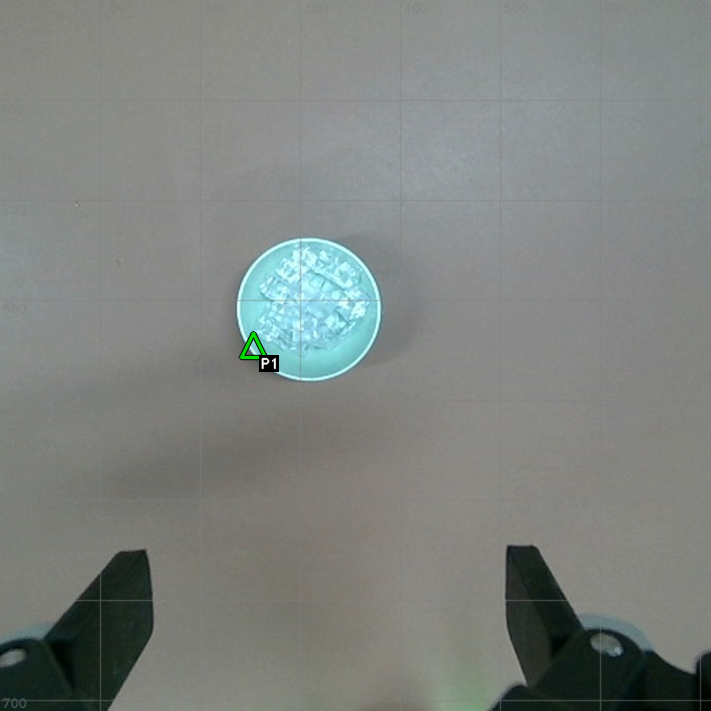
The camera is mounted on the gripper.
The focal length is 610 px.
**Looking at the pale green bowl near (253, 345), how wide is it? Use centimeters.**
That'd be about 13.6 cm.

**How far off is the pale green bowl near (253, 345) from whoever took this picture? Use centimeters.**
57.1 cm.

